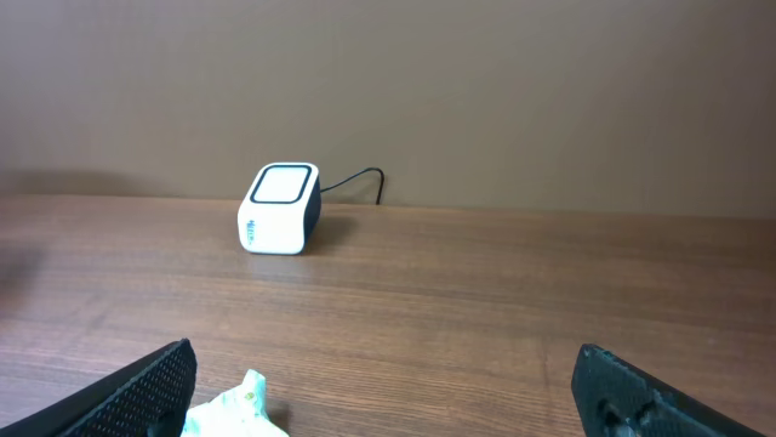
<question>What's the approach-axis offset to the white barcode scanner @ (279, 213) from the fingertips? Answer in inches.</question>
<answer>14.8 inches.</answer>
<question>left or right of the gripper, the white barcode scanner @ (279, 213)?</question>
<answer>Left.</answer>
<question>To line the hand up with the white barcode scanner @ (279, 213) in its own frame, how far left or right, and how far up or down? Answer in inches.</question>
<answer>Left: 5.3 inches, down: 5.1 inches.</answer>
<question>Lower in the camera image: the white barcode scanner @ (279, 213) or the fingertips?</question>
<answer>The fingertips.</answer>
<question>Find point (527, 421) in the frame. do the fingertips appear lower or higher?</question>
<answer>Higher.</answer>
